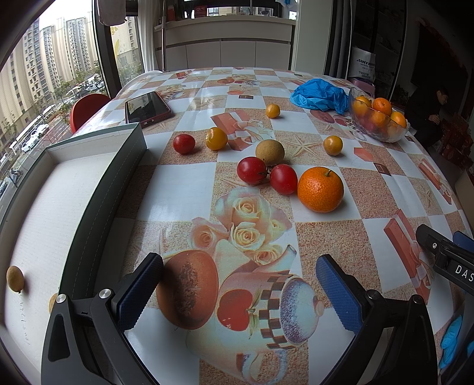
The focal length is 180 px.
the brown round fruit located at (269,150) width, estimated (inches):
1.1
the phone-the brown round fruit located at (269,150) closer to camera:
brown round fruit
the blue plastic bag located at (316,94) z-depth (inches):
10.4
